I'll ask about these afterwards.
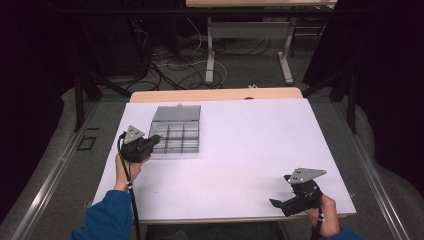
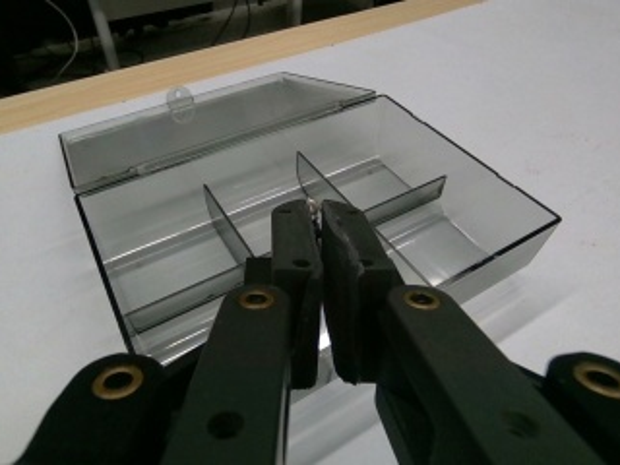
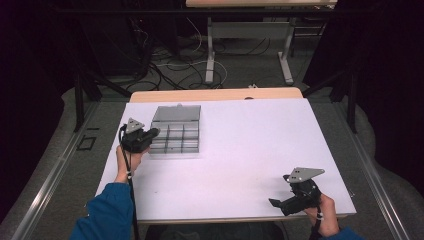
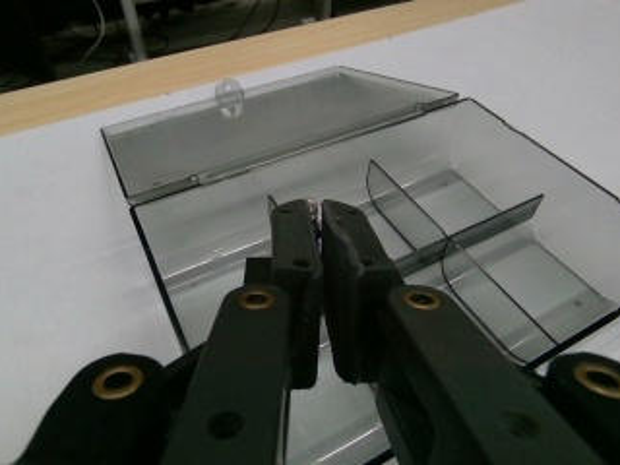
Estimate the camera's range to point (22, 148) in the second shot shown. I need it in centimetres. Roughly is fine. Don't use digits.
twenty-eight centimetres
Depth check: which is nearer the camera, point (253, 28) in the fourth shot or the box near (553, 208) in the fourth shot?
the box near (553, 208) in the fourth shot
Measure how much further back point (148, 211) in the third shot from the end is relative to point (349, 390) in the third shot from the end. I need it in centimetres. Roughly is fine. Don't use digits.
six centimetres
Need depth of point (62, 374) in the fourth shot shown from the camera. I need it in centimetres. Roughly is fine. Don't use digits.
sixteen centimetres
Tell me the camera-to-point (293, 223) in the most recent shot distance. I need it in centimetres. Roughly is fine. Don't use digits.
ten centimetres
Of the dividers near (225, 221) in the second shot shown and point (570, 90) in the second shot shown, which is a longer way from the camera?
point (570, 90) in the second shot shown
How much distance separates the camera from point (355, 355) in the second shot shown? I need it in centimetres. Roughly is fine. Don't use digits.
eight centimetres
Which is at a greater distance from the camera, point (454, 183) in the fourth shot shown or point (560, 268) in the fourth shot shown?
point (454, 183) in the fourth shot shown
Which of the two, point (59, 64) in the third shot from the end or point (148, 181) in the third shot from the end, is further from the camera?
point (59, 64) in the third shot from the end
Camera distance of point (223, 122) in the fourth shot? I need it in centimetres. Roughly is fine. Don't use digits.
twenty-seven centimetres
